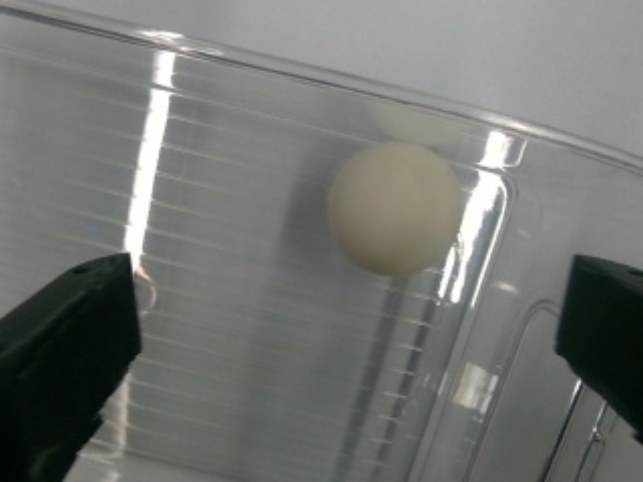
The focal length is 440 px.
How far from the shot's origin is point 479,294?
0.556 feet

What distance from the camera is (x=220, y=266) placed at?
0.548 ft

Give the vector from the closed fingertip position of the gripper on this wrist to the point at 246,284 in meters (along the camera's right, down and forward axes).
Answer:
(-0.036, 0.009, 0.055)

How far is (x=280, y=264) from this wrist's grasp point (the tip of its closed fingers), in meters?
0.057

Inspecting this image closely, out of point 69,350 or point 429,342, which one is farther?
point 429,342

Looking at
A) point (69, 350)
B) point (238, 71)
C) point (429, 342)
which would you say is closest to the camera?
point (69, 350)

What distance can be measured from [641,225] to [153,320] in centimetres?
18.9

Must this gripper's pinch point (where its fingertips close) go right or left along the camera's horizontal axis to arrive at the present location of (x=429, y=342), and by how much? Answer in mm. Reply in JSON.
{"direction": "right", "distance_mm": 36}

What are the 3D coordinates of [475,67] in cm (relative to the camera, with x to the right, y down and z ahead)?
(5.3, -6.0, 15.2)

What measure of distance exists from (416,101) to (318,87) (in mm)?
35

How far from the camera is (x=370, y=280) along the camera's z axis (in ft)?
0.551

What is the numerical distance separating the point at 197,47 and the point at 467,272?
12.8 cm

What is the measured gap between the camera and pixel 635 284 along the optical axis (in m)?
0.077

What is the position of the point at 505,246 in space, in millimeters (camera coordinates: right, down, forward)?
(69, 2, 165)

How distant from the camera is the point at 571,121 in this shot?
0.156 metres

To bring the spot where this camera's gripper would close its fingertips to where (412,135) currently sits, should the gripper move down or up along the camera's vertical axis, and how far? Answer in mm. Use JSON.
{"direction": "up", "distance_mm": 45}

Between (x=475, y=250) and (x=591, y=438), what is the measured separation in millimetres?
98

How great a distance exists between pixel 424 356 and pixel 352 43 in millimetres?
121

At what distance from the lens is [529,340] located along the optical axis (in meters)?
0.174

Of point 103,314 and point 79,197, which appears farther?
point 79,197

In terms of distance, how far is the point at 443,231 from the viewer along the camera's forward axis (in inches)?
4.95

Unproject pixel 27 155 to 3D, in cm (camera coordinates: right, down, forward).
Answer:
(-11.0, -3.2, 15.9)

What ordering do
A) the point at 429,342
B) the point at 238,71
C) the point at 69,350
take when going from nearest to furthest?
the point at 69,350
the point at 238,71
the point at 429,342

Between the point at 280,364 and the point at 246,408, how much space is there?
0.083 ft

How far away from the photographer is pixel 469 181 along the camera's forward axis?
0.525 feet

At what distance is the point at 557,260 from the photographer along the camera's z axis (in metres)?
0.167
